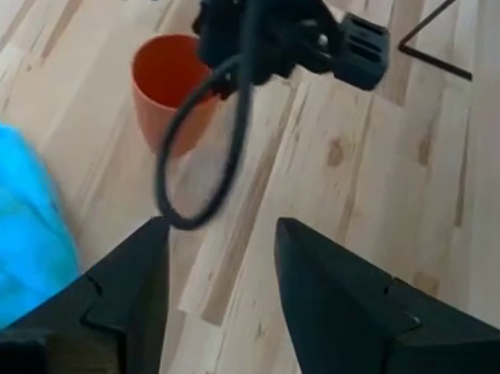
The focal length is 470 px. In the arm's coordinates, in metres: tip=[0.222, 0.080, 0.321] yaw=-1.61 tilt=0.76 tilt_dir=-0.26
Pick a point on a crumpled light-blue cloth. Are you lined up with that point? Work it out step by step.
Crumpled light-blue cloth: pixel (6, 228)
Going straight down, the gripper lands at: (125, 322)
Error right in the picture ~ -0.105 m
Error up in the picture ~ 0.069 m
Picture right, in the arm's axes = (cos(yaw), sin(yaw)) = (cos(-1.61), sin(-1.61)) = (-0.039, -0.999)
Picture up, in the arm's axes = (-sin(yaw), cos(yaw)) = (0.999, -0.039)
Move = error right * picture right + error up * picture up = -0.105 * (-0.039, -0.999) + 0.069 * (0.999, -0.039) = (0.073, 0.102) m
New position = tip + move = (0.222, 0.080) + (0.073, 0.102) = (0.295, 0.182) m
Distance to move = sqrt(0.073**2 + 0.102**2) = 0.125 m
Lined up (within 0.02 m)? 0.125 >= 0.02, so no
